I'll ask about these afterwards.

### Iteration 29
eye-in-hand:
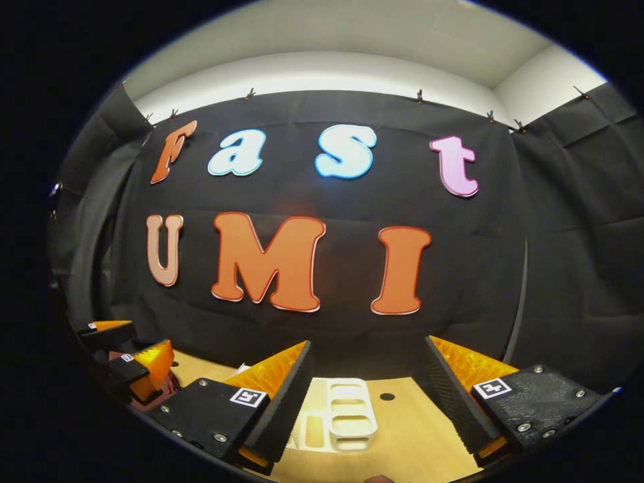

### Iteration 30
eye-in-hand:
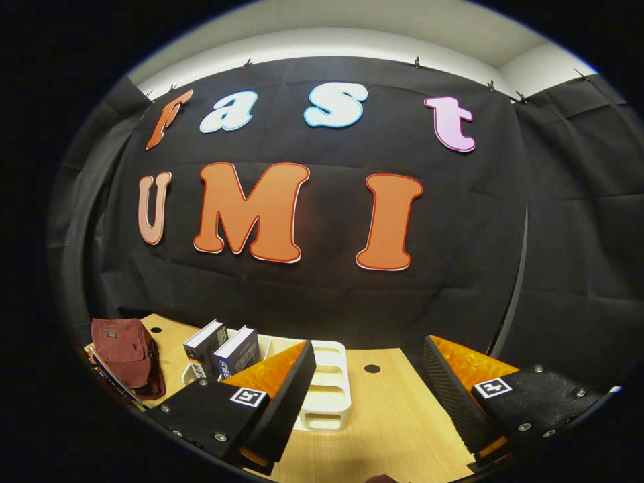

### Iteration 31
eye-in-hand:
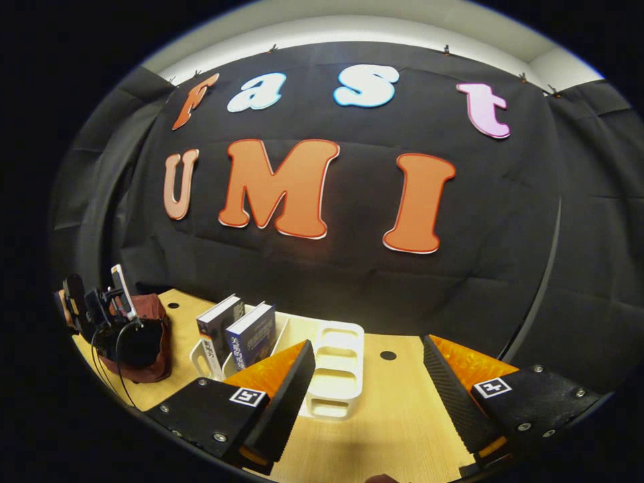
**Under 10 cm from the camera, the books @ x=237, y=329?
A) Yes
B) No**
B

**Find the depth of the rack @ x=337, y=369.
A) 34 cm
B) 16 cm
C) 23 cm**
A

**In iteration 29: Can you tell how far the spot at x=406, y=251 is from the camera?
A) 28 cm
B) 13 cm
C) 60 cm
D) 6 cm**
C

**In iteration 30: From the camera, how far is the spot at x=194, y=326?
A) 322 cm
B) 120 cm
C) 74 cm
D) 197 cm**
C

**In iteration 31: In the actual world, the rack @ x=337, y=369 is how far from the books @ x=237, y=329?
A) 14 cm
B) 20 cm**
B

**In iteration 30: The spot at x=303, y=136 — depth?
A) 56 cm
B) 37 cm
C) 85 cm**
A

